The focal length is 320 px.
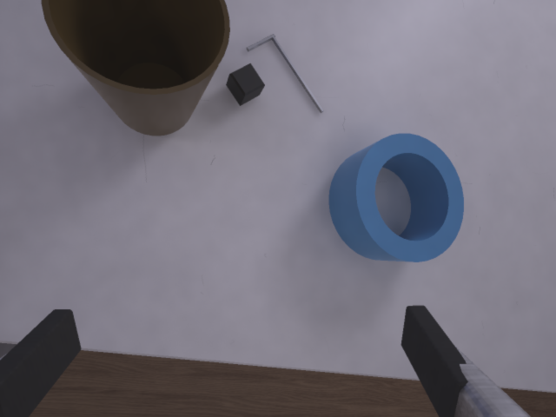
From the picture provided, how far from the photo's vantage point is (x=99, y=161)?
247 millimetres

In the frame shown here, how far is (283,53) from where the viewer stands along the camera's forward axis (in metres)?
0.304

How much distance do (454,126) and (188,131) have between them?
0.291m

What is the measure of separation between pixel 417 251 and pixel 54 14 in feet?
0.932

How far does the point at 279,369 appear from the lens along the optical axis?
1137 mm

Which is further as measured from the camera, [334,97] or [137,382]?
[137,382]

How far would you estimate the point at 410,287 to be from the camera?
0.320m

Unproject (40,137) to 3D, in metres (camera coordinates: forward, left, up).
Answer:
(0.237, 0.174, 0.052)

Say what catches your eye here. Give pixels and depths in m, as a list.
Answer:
- cup [143, 54]: 0.253 m
- block [245, 84]: 0.268 m
- hex key [289, 63]: 0.305 m

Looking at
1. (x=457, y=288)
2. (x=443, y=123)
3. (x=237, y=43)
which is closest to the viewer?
(x=237, y=43)

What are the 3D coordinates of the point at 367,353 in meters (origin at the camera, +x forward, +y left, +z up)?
(0.297, -0.083, -0.133)

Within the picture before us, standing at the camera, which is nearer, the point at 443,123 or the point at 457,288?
the point at 457,288

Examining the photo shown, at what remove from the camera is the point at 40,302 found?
225mm

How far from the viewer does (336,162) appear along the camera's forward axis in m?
0.311

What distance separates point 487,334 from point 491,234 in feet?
0.355

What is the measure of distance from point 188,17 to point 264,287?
0.208m

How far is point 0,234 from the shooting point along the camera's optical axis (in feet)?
0.730

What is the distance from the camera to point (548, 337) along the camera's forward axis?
1.212 ft
